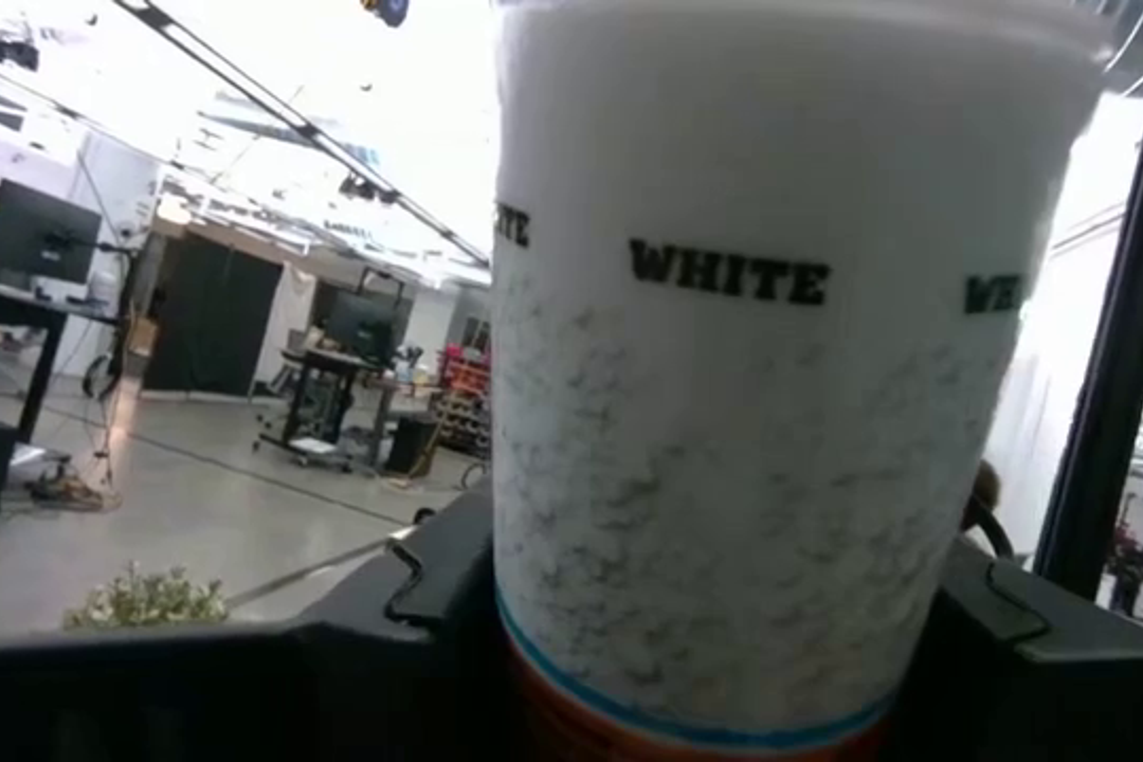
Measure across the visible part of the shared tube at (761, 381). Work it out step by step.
Actual size ≈ 4.5 cm
Edge pixels: (494, 381), (1002, 381)
Size in pixels = 1002 − 494 = 508 px
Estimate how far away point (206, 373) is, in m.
4.955
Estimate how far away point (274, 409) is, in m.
5.419
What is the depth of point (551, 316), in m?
0.057
